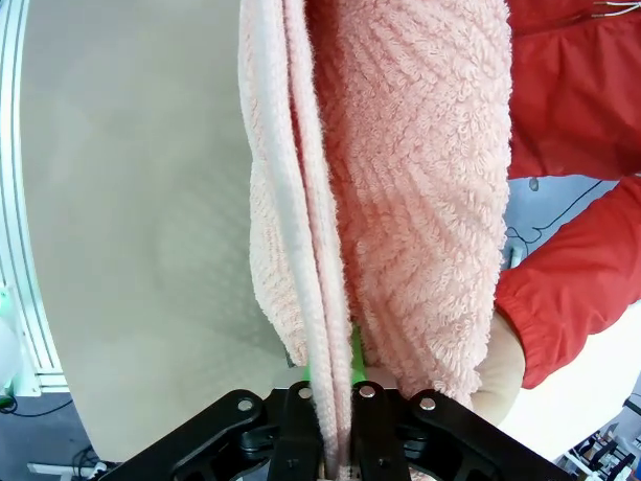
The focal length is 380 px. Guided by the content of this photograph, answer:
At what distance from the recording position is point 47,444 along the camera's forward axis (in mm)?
1357

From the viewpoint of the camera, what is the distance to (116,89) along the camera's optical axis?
1.356 feet

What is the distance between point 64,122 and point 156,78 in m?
0.14

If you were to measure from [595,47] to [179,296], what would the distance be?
602 mm

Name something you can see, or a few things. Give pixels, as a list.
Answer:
- towel (382, 200)

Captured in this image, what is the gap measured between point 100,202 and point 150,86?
165mm

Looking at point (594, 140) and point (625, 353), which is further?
point (625, 353)

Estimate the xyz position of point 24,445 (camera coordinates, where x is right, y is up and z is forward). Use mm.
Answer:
(-1556, -1066, 1315)

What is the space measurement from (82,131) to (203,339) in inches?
13.49

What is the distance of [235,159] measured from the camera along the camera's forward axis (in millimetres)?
486

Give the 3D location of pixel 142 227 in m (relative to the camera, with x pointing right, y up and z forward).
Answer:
(-0.237, 0.018, 0.467)

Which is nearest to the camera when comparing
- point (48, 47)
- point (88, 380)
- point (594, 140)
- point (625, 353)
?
point (594, 140)

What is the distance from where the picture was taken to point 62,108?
39.4 cm

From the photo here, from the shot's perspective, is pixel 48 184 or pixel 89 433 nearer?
pixel 48 184

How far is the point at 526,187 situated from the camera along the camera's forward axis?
180.1 cm

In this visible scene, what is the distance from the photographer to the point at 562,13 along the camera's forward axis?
30.6 centimetres

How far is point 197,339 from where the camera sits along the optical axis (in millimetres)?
527

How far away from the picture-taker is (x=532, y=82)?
36.4 cm
